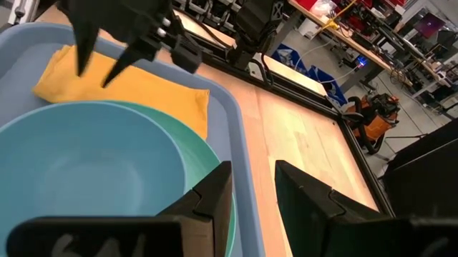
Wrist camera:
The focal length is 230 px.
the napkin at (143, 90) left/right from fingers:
150 millimeters left.
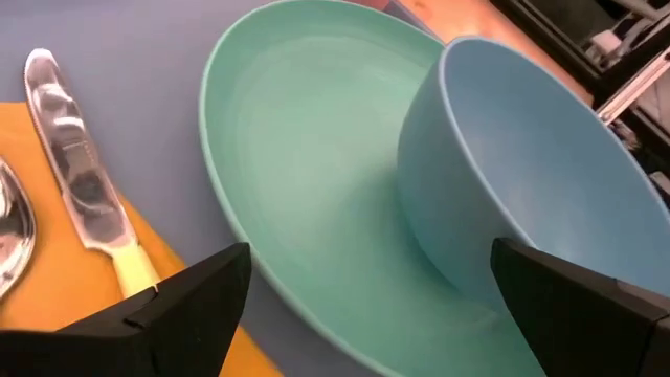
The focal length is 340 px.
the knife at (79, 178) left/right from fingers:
105 millimeters left.
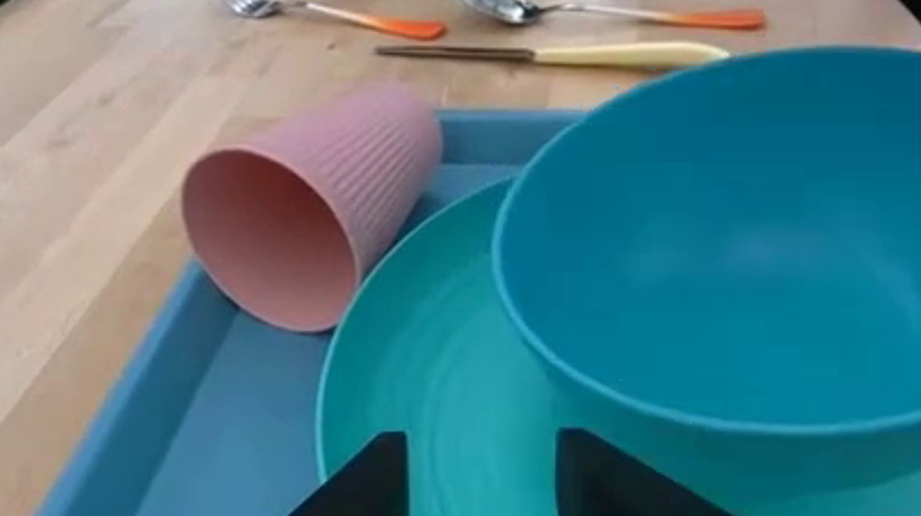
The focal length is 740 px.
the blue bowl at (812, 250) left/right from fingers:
118 millimeters right.
